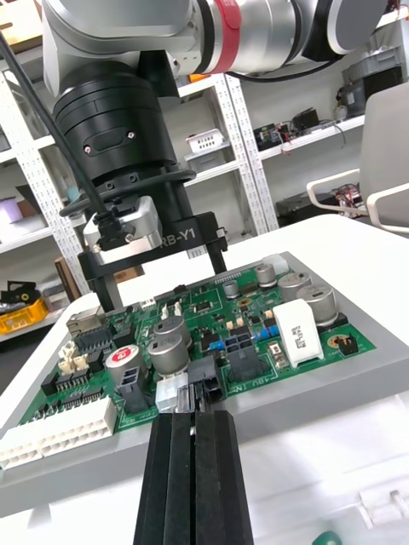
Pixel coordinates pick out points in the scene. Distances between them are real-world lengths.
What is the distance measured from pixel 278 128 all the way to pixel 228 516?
2739 millimetres

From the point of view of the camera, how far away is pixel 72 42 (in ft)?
0.858

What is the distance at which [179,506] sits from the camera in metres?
0.078

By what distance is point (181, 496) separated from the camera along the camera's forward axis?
3.16 inches

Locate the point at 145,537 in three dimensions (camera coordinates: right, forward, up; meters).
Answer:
(-0.012, 0.072, -0.058)

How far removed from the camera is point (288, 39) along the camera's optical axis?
1.207ft

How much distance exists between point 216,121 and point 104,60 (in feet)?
7.925

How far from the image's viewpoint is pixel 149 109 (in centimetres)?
29.0

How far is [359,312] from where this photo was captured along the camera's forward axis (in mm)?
173

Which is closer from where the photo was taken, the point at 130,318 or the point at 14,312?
the point at 130,318

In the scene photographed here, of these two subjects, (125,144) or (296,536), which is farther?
(125,144)

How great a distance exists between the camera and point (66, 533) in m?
0.154

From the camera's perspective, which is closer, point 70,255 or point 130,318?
point 130,318

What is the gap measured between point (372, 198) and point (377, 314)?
81.8cm

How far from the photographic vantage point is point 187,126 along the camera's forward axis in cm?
256.5

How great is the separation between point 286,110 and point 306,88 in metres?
0.224

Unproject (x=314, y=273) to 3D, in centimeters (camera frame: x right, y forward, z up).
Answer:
(8.0, 23.6, -0.2)
